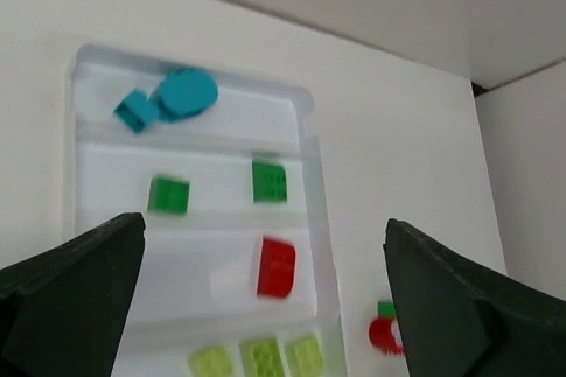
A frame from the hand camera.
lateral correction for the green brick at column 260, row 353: left
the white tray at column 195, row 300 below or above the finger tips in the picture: below
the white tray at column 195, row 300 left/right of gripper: left
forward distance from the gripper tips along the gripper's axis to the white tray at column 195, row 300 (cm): 10
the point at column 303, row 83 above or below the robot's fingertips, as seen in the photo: above
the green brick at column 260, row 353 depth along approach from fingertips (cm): 6
